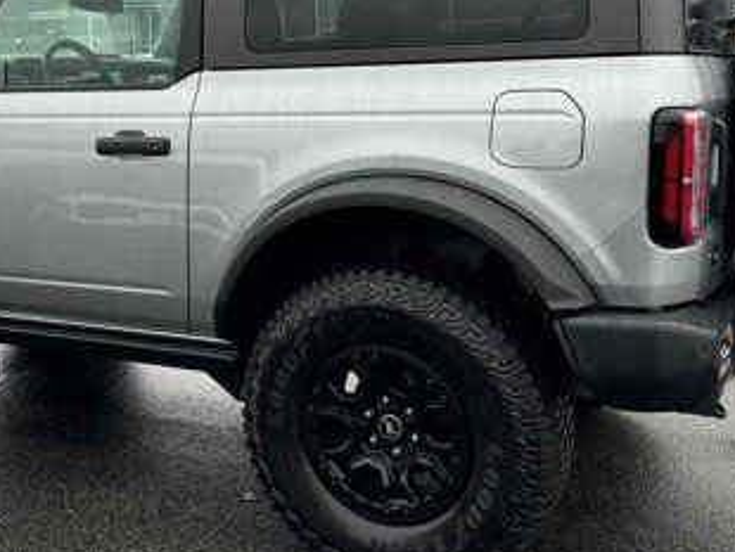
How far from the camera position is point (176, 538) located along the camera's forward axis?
11.4ft

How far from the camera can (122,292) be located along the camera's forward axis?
138 inches

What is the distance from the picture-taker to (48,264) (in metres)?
3.61

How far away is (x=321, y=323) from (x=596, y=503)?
4.30 ft

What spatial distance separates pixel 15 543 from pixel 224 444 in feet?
3.66

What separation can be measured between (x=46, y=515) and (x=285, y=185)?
1.43 m

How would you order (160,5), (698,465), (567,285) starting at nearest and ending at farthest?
(567,285)
(160,5)
(698,465)

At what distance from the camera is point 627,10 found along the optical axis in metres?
2.85

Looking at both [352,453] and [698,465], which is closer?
[352,453]

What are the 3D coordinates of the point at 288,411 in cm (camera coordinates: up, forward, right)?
(-39, 319, -23)

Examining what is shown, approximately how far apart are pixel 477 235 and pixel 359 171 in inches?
15.1

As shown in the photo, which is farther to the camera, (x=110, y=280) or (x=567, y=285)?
(x=110, y=280)

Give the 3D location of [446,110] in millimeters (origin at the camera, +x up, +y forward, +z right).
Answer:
(454, 2974, 214)

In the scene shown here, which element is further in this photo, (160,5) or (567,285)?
(160,5)

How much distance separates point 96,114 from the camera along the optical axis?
136 inches

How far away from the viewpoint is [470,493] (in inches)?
119

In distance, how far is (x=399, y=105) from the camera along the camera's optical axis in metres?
3.02

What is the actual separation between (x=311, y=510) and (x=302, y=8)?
149 cm

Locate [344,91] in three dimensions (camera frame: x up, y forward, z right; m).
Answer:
(0.53, 3.11, -0.07)

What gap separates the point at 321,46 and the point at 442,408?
1.11 m

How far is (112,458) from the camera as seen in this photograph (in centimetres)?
415

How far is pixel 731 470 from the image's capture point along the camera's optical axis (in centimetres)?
420

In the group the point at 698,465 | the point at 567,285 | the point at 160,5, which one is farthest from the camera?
the point at 698,465
